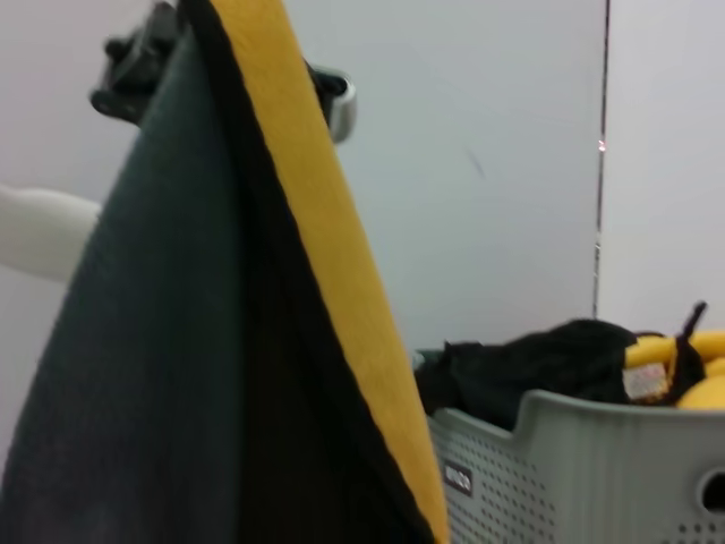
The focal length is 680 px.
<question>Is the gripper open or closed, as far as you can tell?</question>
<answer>It's hard to tell for sure, because the hanging fabric hides most of the dark mechanism near the top.</answer>
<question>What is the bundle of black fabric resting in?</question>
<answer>The black fabric is in a grey plastic basket with small holes in its sides.</answer>
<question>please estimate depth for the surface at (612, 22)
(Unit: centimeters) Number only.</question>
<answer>82.8</answer>
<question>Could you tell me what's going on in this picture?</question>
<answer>A piece of dark fabric with a yellow edge hangs in the foreground, with a grey basket of black and yellow items behind it against a pale wall.</answer>
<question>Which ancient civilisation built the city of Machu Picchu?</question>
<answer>The Inca</answer>
